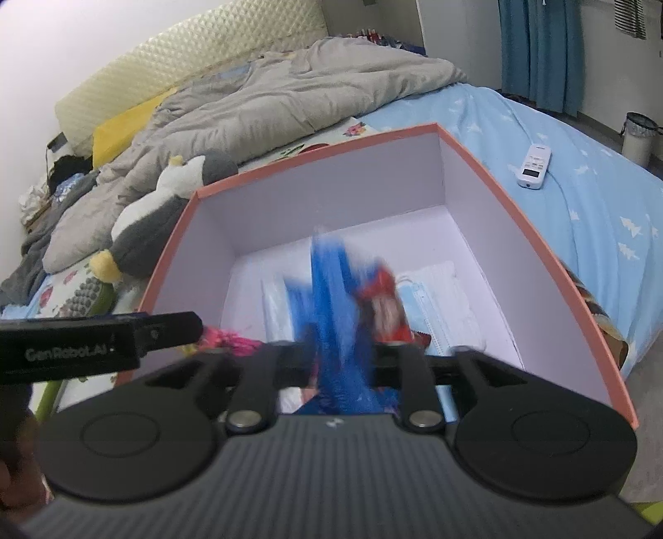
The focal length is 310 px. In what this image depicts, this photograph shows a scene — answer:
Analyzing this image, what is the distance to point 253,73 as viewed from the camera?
91.9cm

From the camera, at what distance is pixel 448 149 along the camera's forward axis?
0.297 metres

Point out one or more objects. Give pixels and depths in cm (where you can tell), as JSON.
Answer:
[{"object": "white remote control", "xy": [533, 165], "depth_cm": 38.6}, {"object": "bed", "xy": [580, 199], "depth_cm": 31.7}, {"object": "blue fuzzy toy", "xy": [331, 299]}]

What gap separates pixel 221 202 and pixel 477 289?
0.307 m

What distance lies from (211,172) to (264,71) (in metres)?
0.684

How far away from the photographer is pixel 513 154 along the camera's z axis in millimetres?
434

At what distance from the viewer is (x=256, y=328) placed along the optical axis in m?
0.324

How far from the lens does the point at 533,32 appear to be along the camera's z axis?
1.266m

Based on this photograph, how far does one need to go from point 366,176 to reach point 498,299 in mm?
200

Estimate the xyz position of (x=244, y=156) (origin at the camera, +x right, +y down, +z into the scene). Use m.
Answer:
(-0.199, -0.222, 0.625)

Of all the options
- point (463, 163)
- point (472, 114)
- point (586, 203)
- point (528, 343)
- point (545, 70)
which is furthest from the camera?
point (545, 70)

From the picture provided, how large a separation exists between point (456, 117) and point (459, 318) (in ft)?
1.577

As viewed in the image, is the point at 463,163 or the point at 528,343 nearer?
the point at 528,343

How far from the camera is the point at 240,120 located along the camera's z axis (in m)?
0.606

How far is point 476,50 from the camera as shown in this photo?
1.546m

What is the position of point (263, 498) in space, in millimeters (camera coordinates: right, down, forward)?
(-12, 40, 39)

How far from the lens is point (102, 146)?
4.214ft
